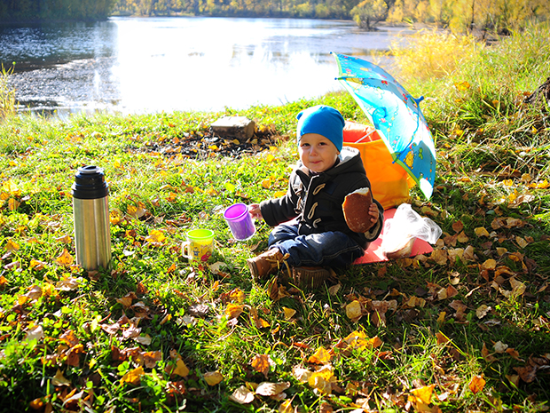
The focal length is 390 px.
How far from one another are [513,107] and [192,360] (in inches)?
176

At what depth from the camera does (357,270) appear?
115 inches

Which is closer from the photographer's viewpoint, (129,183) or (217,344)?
(217,344)

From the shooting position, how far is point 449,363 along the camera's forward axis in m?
2.13

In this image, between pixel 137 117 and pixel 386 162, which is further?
pixel 137 117

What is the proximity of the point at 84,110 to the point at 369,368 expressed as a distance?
8.33 meters

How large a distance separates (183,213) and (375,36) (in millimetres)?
24068

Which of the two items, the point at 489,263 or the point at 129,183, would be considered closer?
the point at 489,263

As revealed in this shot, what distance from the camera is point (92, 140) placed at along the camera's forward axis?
5.65 metres

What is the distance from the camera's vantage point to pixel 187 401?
191 cm

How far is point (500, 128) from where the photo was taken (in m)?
4.25

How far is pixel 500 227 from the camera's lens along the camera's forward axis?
3.32 meters

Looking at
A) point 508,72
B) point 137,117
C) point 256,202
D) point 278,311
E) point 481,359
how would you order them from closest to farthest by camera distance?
point 481,359
point 278,311
point 256,202
point 508,72
point 137,117

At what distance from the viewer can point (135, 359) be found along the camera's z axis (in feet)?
6.79

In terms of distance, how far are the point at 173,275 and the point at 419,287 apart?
176cm

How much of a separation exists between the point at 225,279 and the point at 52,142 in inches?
168

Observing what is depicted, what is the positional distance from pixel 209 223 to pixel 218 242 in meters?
0.30

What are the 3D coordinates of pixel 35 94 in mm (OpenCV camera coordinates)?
(-6001, -2797, 9901)

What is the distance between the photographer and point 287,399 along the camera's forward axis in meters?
1.95

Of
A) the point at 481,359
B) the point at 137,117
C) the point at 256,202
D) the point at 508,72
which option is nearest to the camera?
the point at 481,359

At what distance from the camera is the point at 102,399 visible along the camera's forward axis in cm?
183

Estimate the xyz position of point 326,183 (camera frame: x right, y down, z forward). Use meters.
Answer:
(0.37, -0.17, 2.86)

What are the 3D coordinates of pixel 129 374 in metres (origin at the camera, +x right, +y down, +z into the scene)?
(-0.71, 0.82, 1.93)
